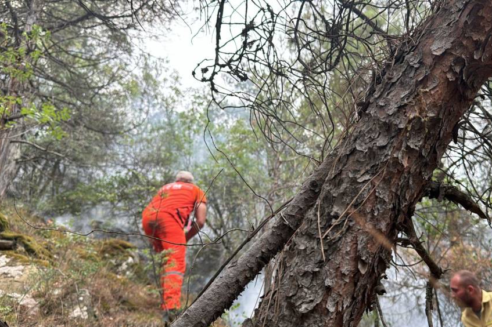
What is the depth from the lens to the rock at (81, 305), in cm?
325.8
